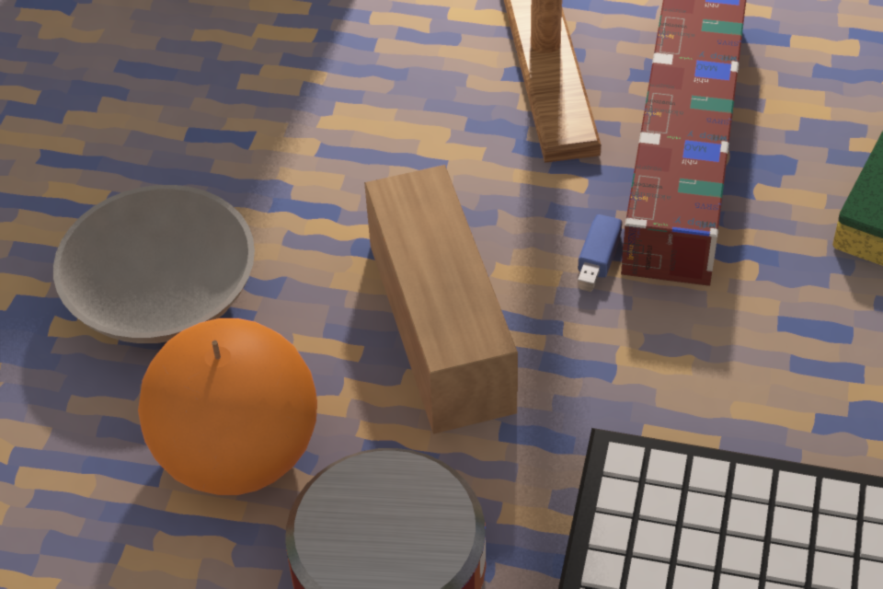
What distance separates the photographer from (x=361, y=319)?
33.09 inches

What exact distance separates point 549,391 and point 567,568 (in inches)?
4.12

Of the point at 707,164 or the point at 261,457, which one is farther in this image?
the point at 707,164

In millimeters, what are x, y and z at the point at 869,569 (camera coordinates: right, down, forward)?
(181, 116, 725)

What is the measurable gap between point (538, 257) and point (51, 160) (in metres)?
0.27

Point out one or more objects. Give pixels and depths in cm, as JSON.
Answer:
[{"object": "block", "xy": [441, 299], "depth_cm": 78.5}, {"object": "bowl", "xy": [154, 262], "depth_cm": 86.2}]

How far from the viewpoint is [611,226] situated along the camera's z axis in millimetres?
859

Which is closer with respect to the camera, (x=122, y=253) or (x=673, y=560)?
(x=673, y=560)

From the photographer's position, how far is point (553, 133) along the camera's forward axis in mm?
901

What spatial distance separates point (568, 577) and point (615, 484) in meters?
0.05

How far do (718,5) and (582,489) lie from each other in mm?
304

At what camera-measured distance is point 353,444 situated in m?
0.79

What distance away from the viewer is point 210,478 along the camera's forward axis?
738 millimetres

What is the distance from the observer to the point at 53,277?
0.82 m

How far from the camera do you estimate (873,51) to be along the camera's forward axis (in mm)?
951

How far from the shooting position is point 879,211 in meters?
0.84

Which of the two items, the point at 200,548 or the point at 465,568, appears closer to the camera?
the point at 465,568

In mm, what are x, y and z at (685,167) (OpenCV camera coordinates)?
(121, -63, 847)
